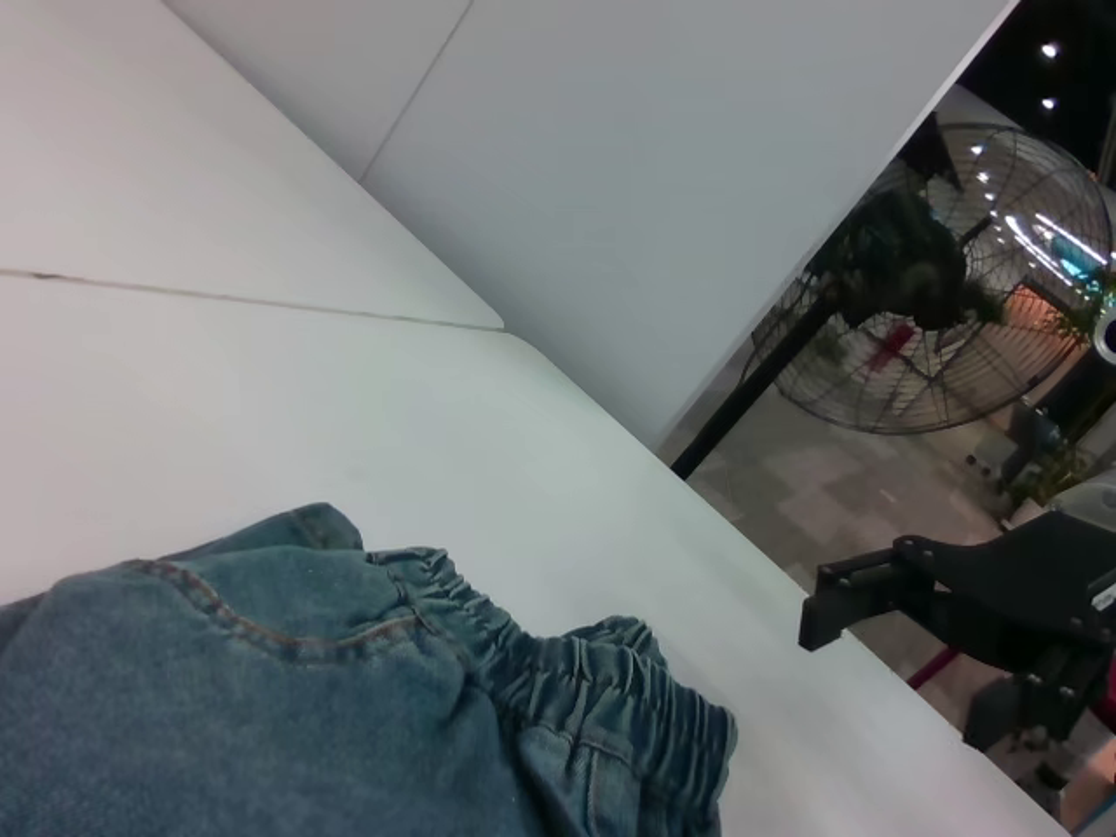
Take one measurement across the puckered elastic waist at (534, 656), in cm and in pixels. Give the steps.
True size ≈ 12.5 cm
Endpoints: (405, 586), (726, 761)
Apparent size = √((726 - 405)² + (761 - 586)²) = 366 px
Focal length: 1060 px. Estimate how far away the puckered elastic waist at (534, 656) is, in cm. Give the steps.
Distance from the camera = focal length × true size / apparent size = 1060 × 12.5 / 366 = 36.2 cm
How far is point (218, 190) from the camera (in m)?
0.72
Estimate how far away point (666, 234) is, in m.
0.89
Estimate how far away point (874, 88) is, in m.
0.82
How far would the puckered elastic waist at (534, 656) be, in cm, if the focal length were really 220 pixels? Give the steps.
Distance from the camera = focal length × true size / apparent size = 220 × 12.5 / 366 = 7.5 cm
